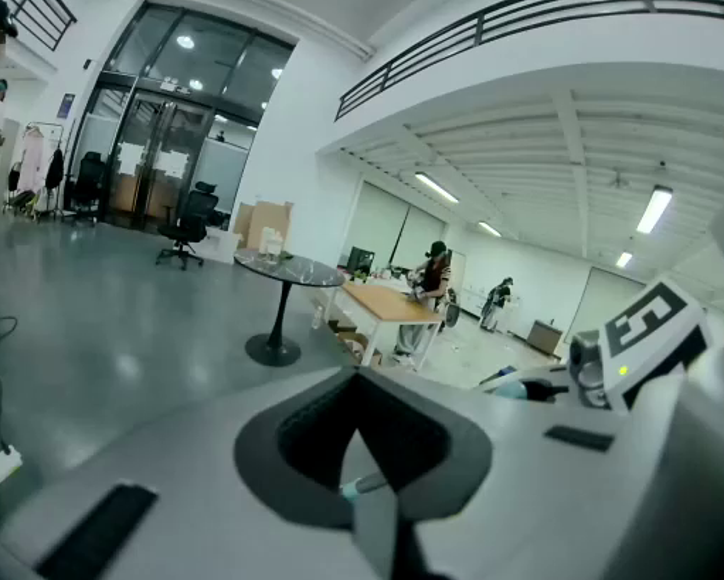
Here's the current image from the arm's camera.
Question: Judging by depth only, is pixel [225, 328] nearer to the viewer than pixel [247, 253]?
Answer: no

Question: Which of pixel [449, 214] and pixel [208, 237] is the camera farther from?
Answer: pixel [449, 214]

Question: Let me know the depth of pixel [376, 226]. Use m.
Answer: 4.98

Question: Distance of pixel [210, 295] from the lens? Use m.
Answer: 2.05

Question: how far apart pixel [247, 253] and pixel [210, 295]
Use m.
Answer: 1.20

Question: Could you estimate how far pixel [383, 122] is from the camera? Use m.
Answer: 2.12

